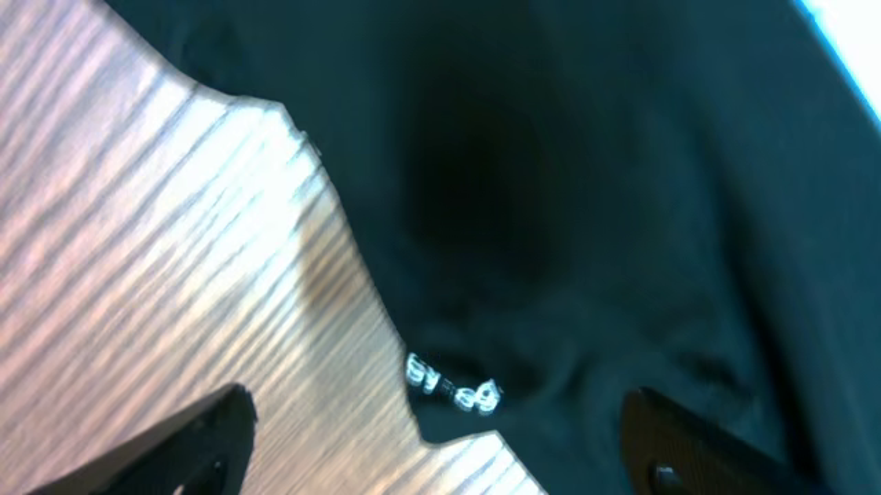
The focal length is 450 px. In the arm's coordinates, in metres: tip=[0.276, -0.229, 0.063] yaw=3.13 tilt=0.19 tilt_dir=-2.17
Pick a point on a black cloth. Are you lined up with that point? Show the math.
Black cloth: at (600, 158)
Going straight down, the gripper lands at: (417, 291)
Error right in the picture ≈ 0.062 m
Error up in the picture ≈ 0.047 m
Picture right, in the arm's axes = (cos(yaw), sin(yaw)) = (cos(3.13), sin(3.13)) = (-1.000, 0.012)
Picture up, in the arm's axes = (-sin(yaw), cos(yaw)) = (-0.012, -1.000)
Move = error right × picture right + error up × picture up = 0.062 × (-1.000, 0.012) + 0.047 × (-0.012, -1.000) = (-0.063, -0.046) m
Goal = tip + move = (0.276, -0.229) + (-0.063, -0.046) = (0.213, -0.275) m
Distance to move = √((-0.063)² + (-0.046)²) = 0.078 m
Lined up (within 0.02 m)? 0.078 ≥ 0.02, so no
